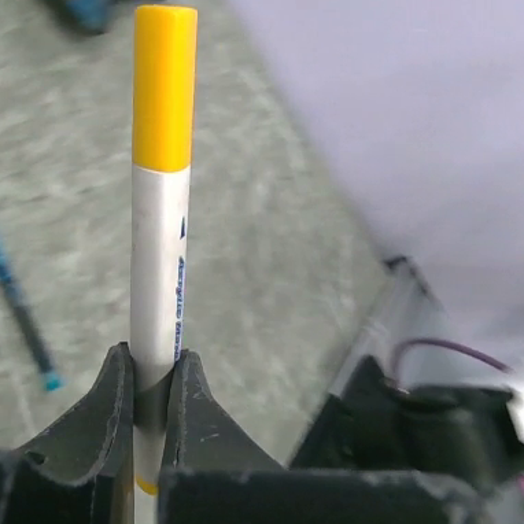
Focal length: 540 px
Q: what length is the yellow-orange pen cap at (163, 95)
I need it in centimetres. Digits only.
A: 2.8
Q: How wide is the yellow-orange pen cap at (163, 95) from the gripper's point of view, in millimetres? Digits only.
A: 11
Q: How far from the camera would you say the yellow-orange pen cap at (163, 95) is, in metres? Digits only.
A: 0.099
